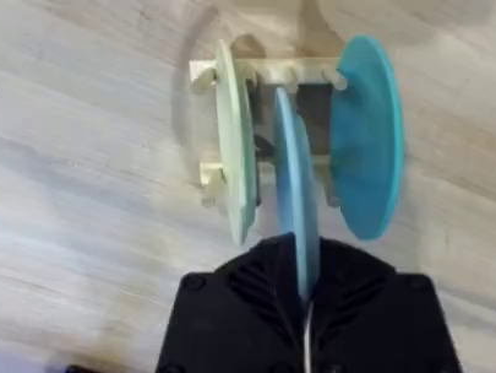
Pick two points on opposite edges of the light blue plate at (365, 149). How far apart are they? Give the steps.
Real span ≈ 10.8 cm
Edge pixels: (366, 36), (366, 239)
Span in the image = 239 - 36 = 203 px
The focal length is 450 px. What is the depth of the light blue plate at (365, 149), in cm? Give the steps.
Distance from the camera = focal length × real span / span in the image = 450 × 10.8 / 203 = 23.9 cm
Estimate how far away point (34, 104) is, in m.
0.303
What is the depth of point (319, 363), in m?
0.128
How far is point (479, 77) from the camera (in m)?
0.313
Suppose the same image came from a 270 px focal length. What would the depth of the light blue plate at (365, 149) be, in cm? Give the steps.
Distance from the camera = focal length × real span / span in the image = 270 × 10.8 / 203 = 14.4 cm
